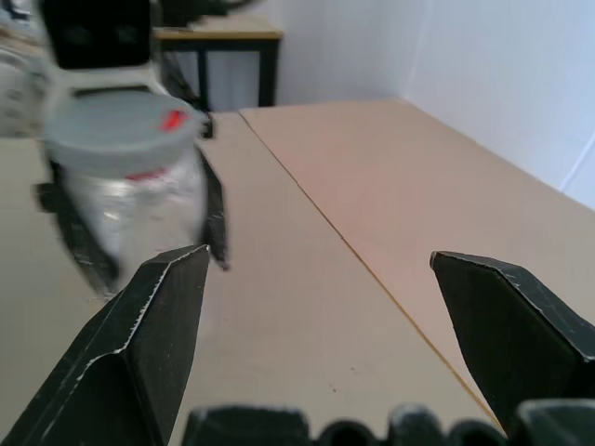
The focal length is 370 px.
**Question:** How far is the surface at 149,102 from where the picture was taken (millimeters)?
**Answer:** 138 mm

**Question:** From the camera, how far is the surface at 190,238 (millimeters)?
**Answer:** 140 mm

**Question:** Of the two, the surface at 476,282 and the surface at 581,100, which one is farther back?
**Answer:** the surface at 581,100

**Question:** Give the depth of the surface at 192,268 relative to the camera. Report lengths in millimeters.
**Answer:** 87 mm

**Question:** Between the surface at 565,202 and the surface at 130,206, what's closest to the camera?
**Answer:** the surface at 130,206

